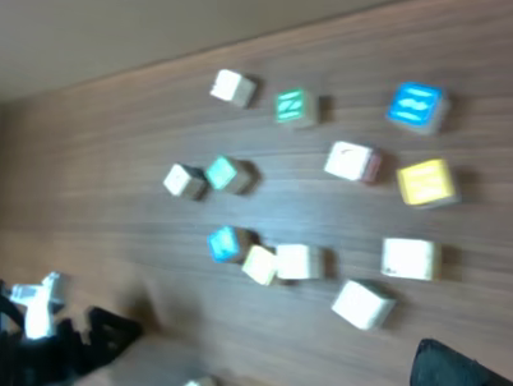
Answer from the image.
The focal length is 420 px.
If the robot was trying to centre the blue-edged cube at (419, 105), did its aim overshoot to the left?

yes

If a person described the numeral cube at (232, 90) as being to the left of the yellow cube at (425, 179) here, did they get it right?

yes

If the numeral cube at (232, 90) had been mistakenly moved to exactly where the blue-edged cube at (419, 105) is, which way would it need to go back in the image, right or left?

left

